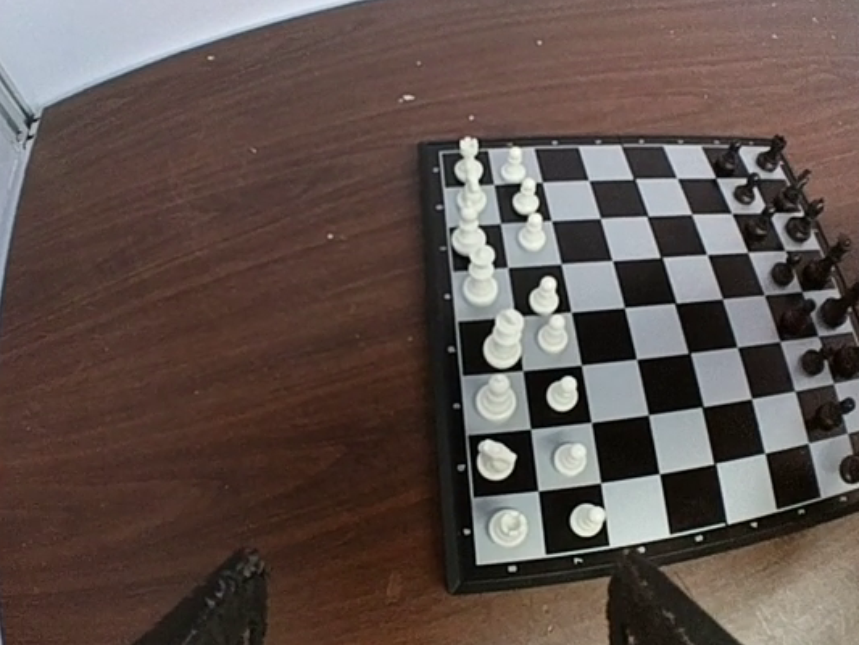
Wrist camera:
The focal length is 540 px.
i need the depth for the board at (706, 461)
Use mm. Answer: about 247 mm
For alignment with the black chessman at (835, 307), what lateral step should the arm take (mm)? Answer: right: 245 mm
I need to center on the board. Shift left or right? Answer: right
Suppose you drive the end effector forward by 440 mm. Would you still come up short of the black chessman at (835, 307)? (yes/no) Answer: no
